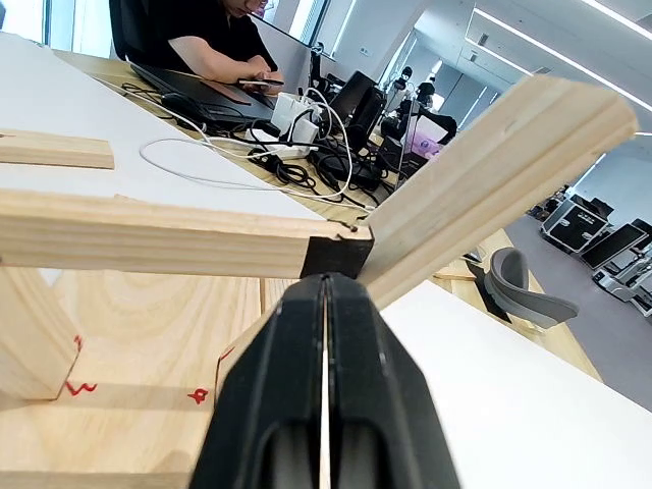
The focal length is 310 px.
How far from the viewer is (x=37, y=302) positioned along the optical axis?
5.35 inches

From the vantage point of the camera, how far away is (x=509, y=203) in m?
0.099

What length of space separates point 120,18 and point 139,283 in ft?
3.851

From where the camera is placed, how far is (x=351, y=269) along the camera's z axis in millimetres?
126

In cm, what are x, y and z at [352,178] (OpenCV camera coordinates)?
(7.2, -21.8, 80.2)

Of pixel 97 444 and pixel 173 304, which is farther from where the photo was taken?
pixel 173 304

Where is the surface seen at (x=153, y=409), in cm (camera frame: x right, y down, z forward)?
(-10.0, 8.5, 17.9)

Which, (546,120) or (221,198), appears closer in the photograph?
(546,120)

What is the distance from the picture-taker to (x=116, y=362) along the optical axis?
0.188 m

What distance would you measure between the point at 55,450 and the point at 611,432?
22.34 inches

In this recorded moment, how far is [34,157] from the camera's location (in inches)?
12.02

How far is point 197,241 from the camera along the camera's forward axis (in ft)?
0.349

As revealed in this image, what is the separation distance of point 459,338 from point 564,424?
0.144m

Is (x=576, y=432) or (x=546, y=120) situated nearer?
(x=546, y=120)

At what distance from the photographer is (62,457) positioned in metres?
0.151

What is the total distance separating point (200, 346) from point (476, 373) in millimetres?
312

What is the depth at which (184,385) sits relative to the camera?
7.72 inches
